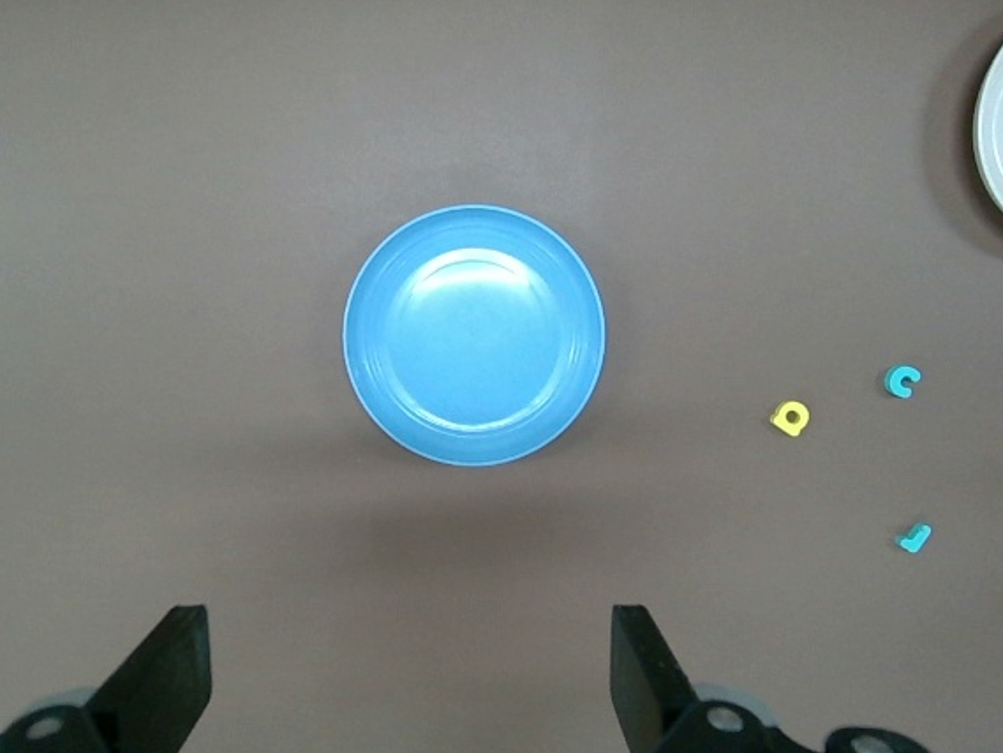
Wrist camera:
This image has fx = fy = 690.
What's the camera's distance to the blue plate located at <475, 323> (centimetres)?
Approximately 53.4 cm.
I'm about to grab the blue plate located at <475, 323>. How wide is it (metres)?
roughly 0.196 m
